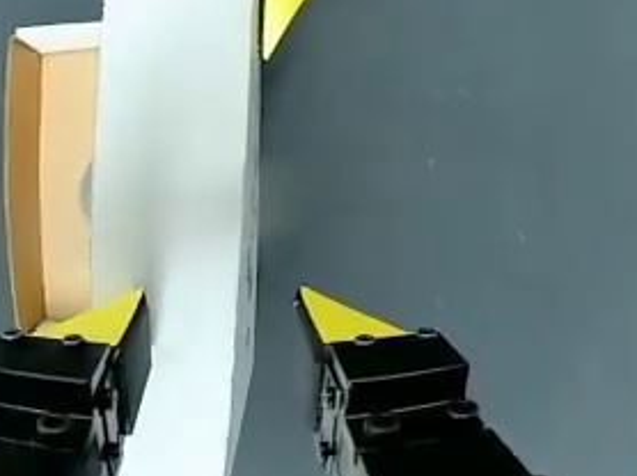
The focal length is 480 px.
Which is farther out, the spot at (535, 42) or the spot at (175, 435)?
The spot at (535, 42)

Of the two, the spot at (335, 348) and the spot at (21, 181), which is closest to the camera?
The spot at (335, 348)

Tell which is farther away: the spot at (610, 195) or the spot at (422, 360).
The spot at (610, 195)

